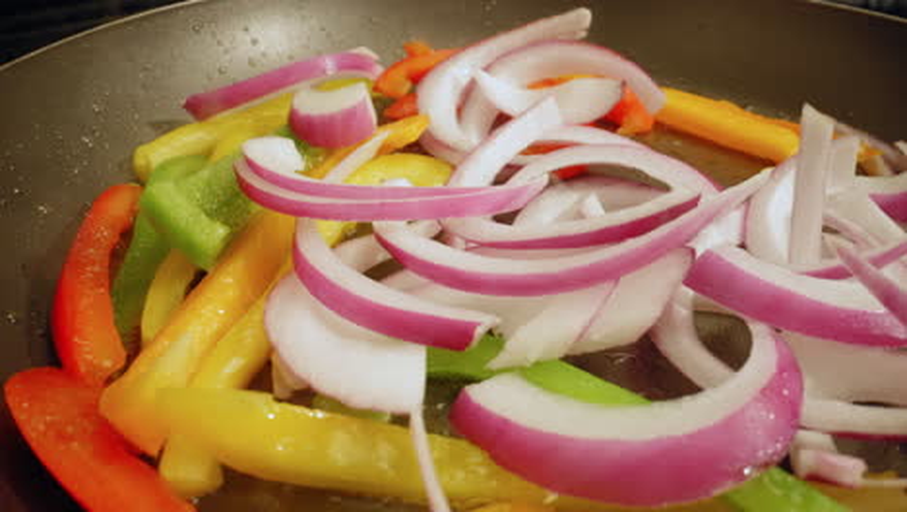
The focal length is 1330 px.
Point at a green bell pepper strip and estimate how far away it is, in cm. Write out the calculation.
Pixel: (144, 253)
Edges: (119, 330), (179, 158)
Span in the image = √((179 − 119)² + (330 − 158)²) = 182 px
Real span ≈ 3.7 cm
Distance = focal length × real span ÷ span in the image = 1330 × 3.7 ÷ 182 = 27.0 cm
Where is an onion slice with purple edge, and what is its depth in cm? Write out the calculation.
Pixel: (553, 268)
Edges: (398, 260), (762, 183)
Span in the image = √((762 − 398)² + (260 − 183)²) = 372 px
Real span ≈ 6.9 cm
Distance = focal length × real span ÷ span in the image = 1330 × 6.9 ÷ 372 = 24.7 cm
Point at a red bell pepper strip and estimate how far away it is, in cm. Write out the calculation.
Pixel: (92, 289)
Edges: (78, 379), (111, 187)
Span in the image = √((111 − 78)² + (379 − 187)²) = 195 px
Real span ≈ 3.8 cm
Distance = focal length × real span ÷ span in the image = 1330 × 3.8 ÷ 195 = 25.9 cm
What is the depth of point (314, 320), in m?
0.245
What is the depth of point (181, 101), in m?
0.329
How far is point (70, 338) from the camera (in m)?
0.253
